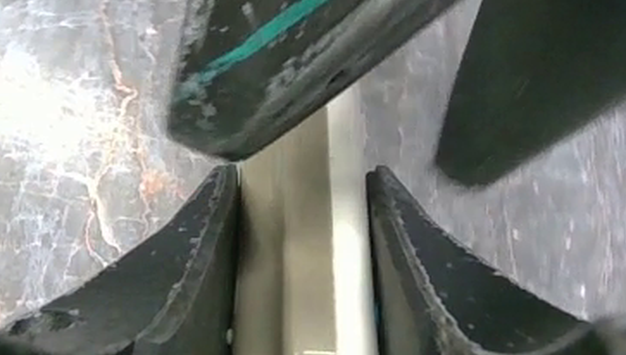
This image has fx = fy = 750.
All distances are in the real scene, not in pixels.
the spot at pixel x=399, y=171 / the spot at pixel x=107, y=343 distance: 0.333 metres
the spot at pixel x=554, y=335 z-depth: 0.072 metres
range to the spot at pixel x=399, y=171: 0.394 metres
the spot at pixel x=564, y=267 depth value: 0.410 metres
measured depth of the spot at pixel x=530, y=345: 0.071 metres
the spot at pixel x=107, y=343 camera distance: 0.067 metres
